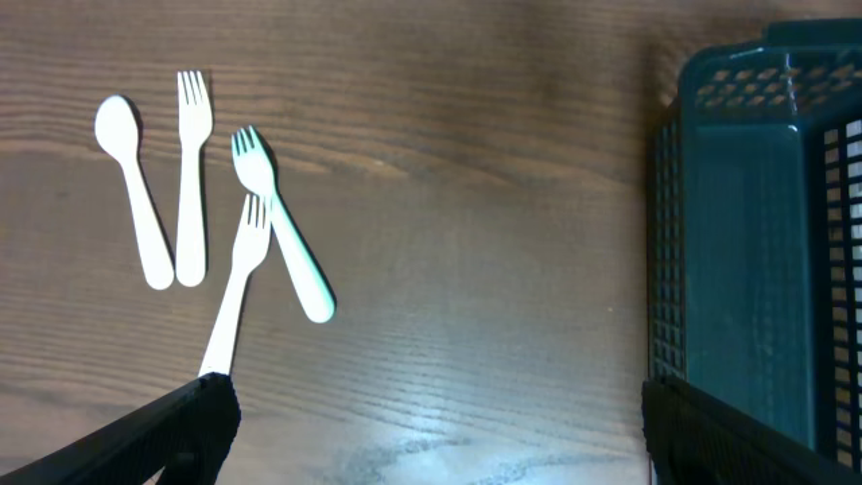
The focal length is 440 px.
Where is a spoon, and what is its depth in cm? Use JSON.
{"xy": [115, 116], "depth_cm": 34.6}
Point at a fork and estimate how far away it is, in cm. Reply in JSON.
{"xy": [195, 112], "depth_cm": 34.1}
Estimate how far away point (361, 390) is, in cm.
31.6
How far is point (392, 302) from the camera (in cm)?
31.8
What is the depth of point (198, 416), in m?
0.083
